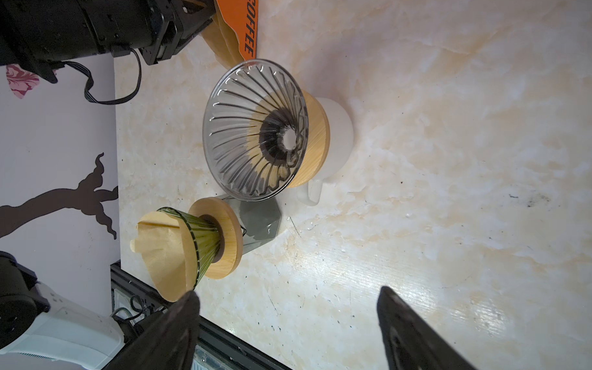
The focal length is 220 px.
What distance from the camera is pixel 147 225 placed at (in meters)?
0.250

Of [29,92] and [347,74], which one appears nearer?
[347,74]

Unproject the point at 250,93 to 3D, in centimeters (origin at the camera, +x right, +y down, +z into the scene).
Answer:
(-4.3, -8.1, 20.2)

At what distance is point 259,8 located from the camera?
342mm

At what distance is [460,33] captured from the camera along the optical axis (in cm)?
23.1

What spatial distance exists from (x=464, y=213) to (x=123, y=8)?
0.404 metres

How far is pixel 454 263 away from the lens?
25.3 centimetres

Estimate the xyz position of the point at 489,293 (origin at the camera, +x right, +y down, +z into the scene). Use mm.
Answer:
(201, 105, 241)

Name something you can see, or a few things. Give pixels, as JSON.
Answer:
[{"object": "glass dripper", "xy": [254, 135]}]

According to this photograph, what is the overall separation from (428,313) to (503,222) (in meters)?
0.125

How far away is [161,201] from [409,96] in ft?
1.781

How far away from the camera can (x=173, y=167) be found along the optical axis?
0.483 m

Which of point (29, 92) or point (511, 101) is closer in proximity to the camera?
point (511, 101)

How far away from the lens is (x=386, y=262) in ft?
0.939

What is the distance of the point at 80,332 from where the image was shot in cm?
31.3

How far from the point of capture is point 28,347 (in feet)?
0.875

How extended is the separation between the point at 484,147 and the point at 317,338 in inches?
12.66

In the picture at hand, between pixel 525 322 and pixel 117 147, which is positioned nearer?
pixel 525 322
